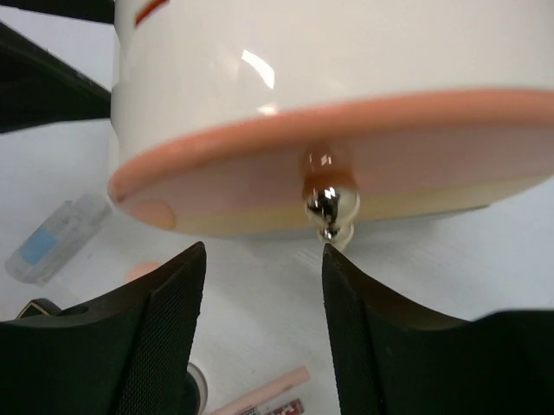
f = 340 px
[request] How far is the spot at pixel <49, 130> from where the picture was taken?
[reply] It's roughly 42.1 centimeters from the lens.
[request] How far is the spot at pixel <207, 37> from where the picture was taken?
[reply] It's roughly 11.0 centimeters from the lens.
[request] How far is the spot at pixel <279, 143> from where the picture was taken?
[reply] It's roughly 9.8 centimeters from the lens.
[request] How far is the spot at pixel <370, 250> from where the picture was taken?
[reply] It's roughly 32.5 centimeters from the lens.
